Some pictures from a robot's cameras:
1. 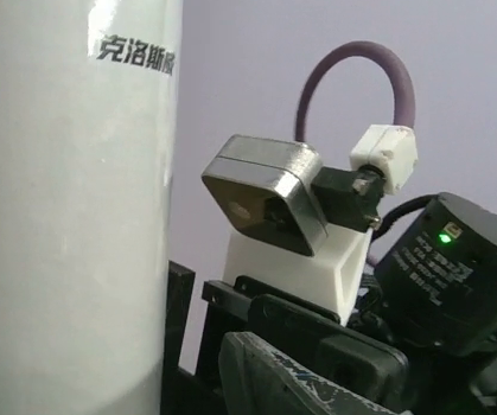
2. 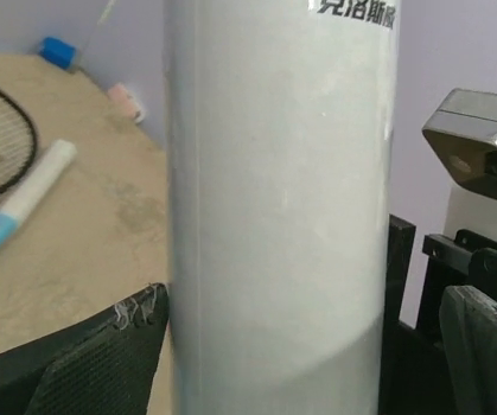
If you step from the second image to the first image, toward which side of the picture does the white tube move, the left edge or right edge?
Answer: Left edge
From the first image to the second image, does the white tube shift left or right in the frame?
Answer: Right
